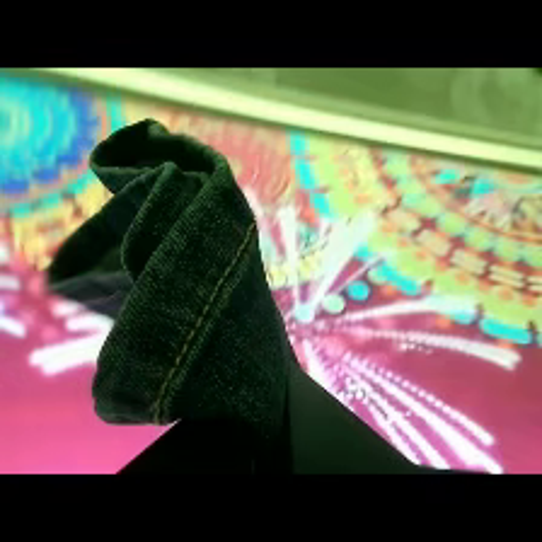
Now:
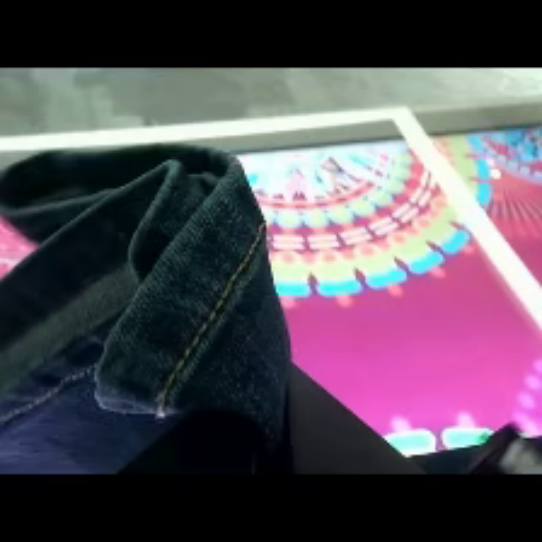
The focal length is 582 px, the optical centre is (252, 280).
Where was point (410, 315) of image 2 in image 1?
out of view
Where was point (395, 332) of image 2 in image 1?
out of view
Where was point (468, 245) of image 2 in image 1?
out of view
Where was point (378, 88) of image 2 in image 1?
out of view
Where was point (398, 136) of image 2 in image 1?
out of view
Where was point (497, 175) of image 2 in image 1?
out of view
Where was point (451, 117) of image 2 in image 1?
out of view
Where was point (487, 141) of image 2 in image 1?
out of view
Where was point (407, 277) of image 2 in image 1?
out of view
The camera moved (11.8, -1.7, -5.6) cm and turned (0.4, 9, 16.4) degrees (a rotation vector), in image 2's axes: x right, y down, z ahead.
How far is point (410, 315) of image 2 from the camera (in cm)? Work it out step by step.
Same point in image 1: out of view, so can't triangulate
Depth by eye ≈ 60.7 cm
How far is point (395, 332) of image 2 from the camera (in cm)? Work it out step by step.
Same point in image 1: out of view, so can't triangulate
Depth by eye ≈ 59.2 cm
